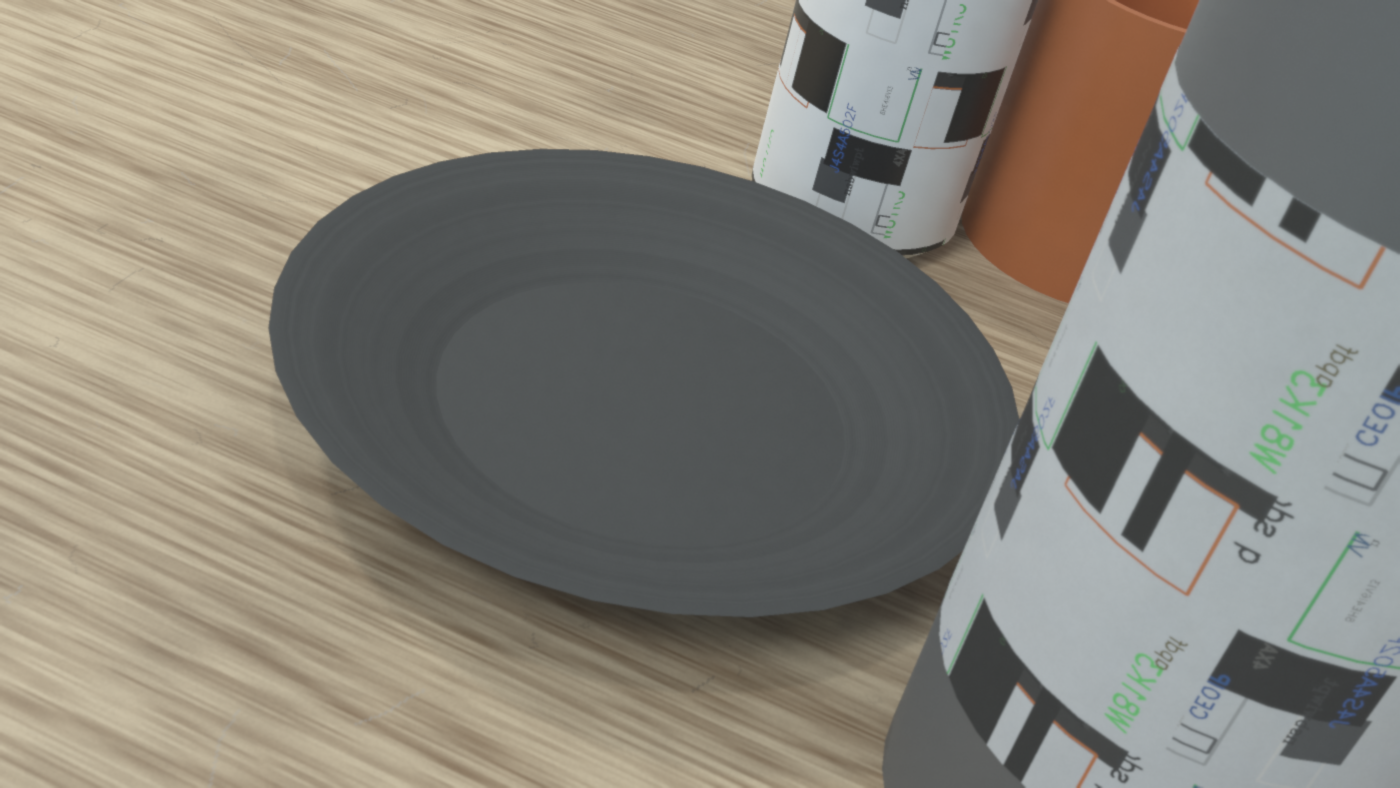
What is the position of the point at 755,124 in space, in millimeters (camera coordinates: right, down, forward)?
(19, -94, 522)

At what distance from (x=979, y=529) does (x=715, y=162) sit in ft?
0.820

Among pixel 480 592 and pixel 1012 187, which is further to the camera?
pixel 1012 187

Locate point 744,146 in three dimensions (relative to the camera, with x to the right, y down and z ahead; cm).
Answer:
(1.5, -8.4, 50.8)

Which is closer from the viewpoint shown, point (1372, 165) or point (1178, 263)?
point (1372, 165)

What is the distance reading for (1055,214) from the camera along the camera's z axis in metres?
0.456

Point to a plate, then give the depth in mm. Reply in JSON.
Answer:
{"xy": [642, 381], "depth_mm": 385}

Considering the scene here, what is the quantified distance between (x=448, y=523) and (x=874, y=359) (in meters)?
0.143

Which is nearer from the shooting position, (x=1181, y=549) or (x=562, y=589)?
(x=1181, y=549)

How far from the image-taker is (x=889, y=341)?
1.333 feet

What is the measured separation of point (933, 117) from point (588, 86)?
0.142m

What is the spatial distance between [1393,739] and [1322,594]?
0.115 ft

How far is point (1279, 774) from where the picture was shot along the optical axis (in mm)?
231

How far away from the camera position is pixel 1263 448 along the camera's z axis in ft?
0.671

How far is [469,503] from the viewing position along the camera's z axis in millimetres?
326

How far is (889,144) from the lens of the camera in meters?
0.434

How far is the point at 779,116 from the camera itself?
45.3cm

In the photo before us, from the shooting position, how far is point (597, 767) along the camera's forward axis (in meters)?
0.291
